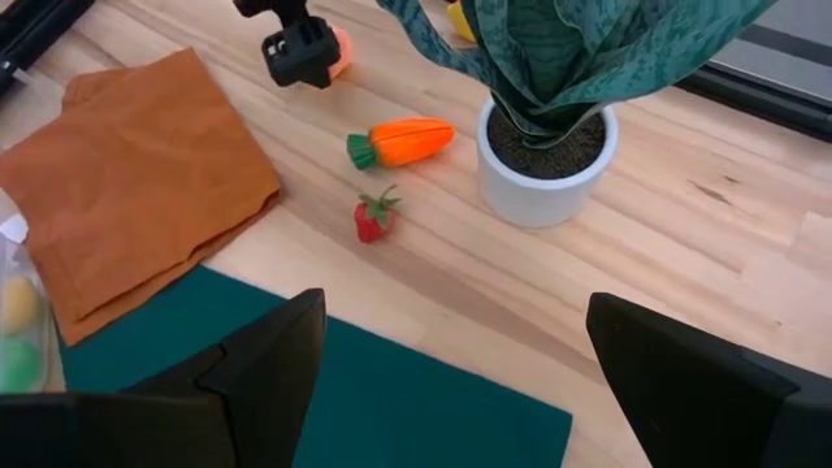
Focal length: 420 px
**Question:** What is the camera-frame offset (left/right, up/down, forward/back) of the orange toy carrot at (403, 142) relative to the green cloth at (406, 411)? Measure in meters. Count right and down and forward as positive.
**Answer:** [-0.003, -0.209, +0.047]

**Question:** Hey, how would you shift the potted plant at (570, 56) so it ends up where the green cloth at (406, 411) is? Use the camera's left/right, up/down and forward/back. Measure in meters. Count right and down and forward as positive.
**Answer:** [-0.086, +0.221, +0.095]

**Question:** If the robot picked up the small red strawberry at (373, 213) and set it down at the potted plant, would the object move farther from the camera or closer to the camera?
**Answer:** closer

